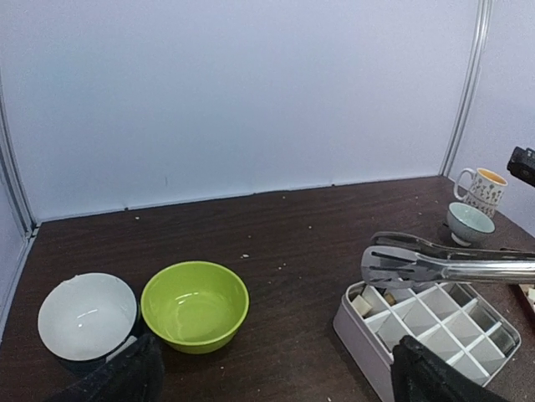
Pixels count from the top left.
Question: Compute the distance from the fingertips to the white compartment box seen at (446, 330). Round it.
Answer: approx. 0.26 metres

